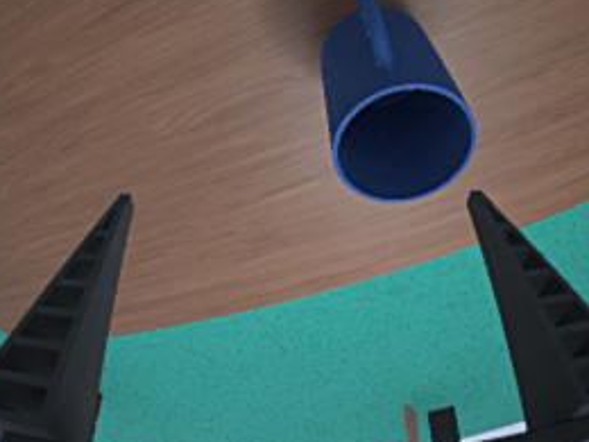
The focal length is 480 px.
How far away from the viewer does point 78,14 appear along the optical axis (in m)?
0.31

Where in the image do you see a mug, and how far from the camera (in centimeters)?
[397,125], 35.1 centimeters

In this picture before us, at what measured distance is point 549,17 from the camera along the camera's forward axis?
0.32 m

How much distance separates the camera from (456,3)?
31.3 cm

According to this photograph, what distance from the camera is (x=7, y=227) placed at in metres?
0.49

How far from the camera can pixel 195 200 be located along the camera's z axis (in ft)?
1.49
